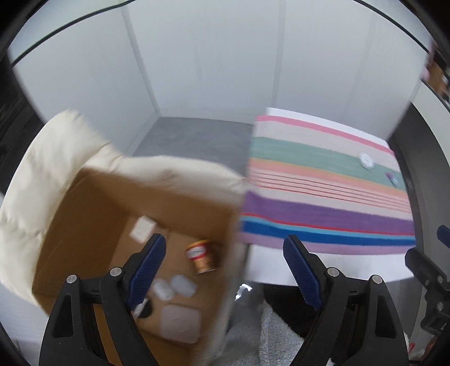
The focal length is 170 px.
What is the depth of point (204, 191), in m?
0.366
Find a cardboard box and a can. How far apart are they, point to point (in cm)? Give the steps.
Cardboard box: at (93, 214), depth ≈ 28.2 cm
Can: at (201, 256), depth ≈ 31.5 cm
Gap in the image plane ≈ 24.1 cm
Depth gap = 31.5 - 28.2 = 3.3 cm
Straight-line distance = √(gap in the image plane² + depth gap²) = √(24.1² + 3.3²) = 24.3 cm
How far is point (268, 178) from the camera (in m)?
0.403
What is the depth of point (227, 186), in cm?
34.7
